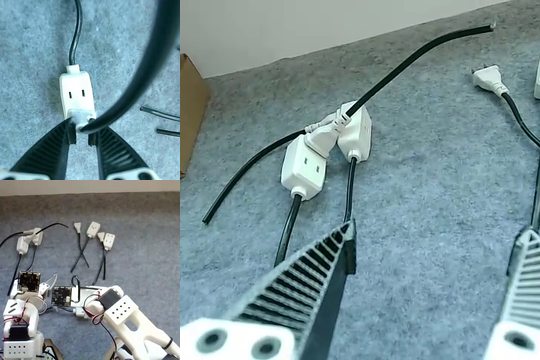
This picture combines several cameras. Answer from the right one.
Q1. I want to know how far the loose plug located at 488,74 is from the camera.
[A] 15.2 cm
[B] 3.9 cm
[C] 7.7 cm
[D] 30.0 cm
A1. [D] 30.0 cm

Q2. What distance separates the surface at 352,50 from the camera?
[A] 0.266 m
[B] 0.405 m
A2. [B] 0.405 m

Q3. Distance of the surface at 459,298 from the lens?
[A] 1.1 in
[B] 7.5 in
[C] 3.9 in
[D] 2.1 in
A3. [B] 7.5 in

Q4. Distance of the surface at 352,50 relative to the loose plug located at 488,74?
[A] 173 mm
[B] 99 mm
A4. [A] 173 mm

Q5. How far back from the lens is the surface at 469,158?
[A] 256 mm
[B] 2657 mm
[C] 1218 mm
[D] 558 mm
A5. [A] 256 mm

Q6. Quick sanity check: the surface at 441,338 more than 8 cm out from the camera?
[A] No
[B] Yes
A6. [B] Yes

